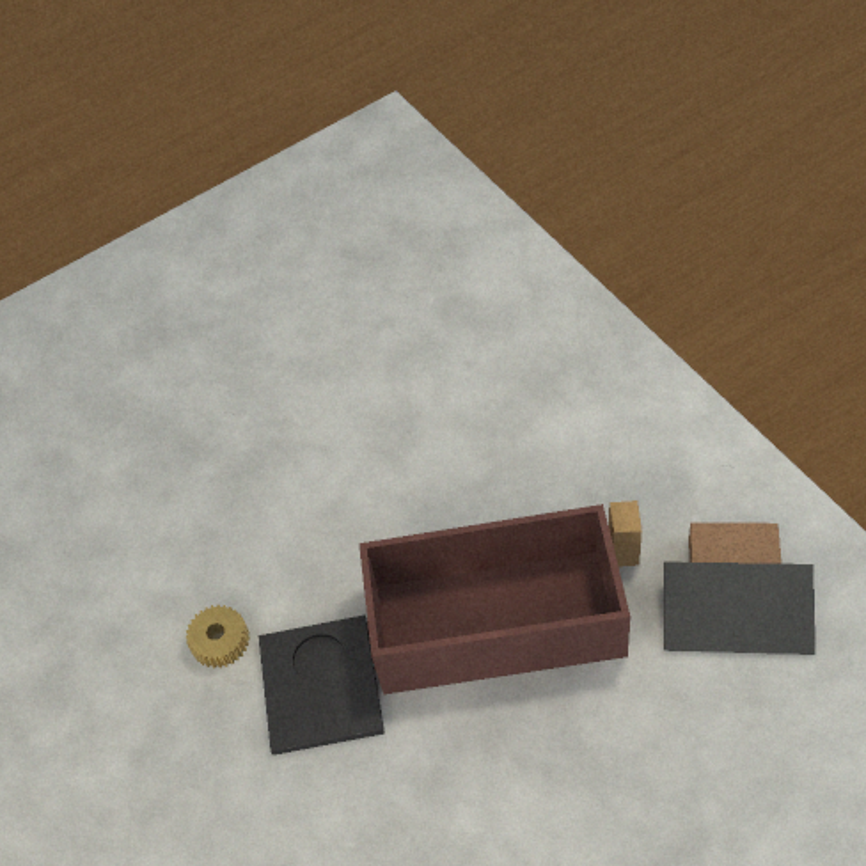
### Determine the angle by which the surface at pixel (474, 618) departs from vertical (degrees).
90°

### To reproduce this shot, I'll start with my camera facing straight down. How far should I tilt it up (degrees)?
36°

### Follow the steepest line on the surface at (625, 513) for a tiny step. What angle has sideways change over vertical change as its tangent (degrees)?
90°

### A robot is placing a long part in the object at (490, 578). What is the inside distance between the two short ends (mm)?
188 mm

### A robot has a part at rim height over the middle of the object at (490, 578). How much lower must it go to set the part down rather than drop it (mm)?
65 mm

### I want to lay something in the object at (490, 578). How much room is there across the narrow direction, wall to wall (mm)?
92 mm

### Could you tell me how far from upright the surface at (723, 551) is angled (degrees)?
90°

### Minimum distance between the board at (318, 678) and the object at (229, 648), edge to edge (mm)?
9 mm

